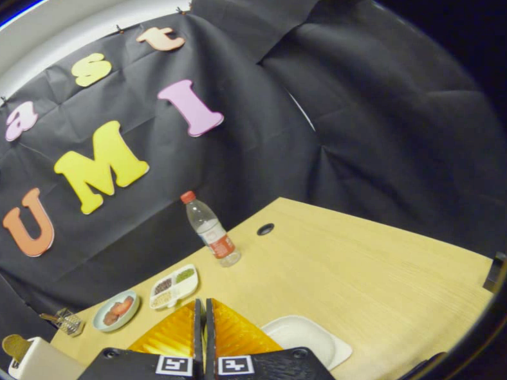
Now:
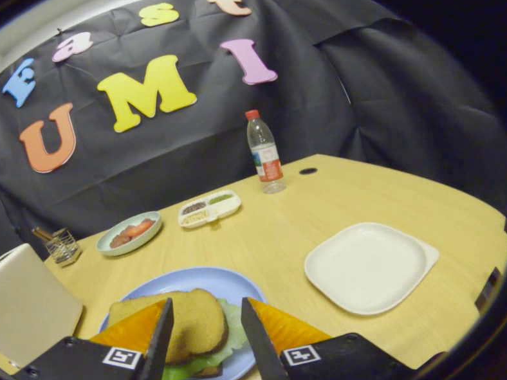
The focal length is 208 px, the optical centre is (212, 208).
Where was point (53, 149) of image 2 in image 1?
[35, 235]
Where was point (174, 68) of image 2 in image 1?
[118, 136]
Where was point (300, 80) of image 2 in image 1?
[250, 110]
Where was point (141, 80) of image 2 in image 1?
[91, 157]
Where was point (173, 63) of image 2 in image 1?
[117, 131]
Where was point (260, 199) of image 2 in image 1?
[217, 274]
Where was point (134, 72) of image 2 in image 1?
[82, 148]
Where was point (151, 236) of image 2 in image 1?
[132, 315]
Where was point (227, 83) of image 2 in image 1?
[174, 141]
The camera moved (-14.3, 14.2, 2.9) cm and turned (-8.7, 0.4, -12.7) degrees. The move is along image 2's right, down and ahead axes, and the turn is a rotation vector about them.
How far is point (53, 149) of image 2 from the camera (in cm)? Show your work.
In image 1: (35, 235)
Lens distortion: too large to triangulate
Depth ≈ 67.6 cm
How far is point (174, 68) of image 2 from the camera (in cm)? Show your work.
In image 1: (118, 136)
Lens distortion: too large to triangulate
Depth ≈ 66.3 cm
